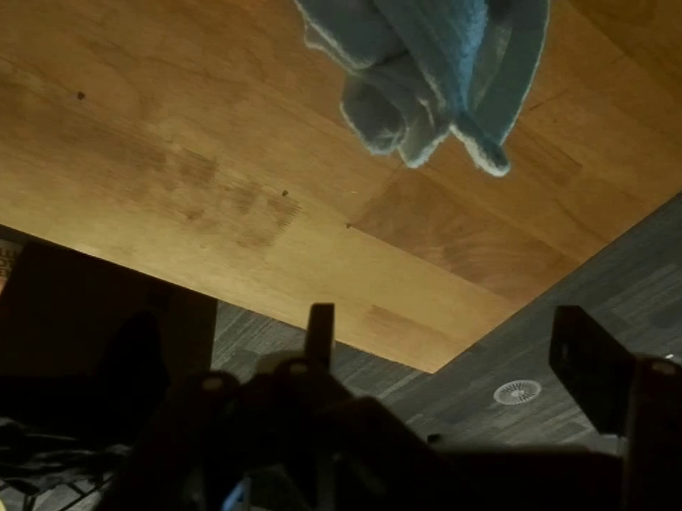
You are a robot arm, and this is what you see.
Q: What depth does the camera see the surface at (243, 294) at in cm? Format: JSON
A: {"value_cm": 51.6}
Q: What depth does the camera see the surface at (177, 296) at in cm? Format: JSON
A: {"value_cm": 91.8}
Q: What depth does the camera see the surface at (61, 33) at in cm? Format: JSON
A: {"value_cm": 33.1}
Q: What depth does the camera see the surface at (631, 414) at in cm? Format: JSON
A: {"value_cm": 9.5}
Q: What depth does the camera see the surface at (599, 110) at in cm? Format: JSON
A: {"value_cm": 38.7}
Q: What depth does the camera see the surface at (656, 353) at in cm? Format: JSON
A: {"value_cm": 237.0}
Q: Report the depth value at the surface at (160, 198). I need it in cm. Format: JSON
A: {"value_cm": 42.6}
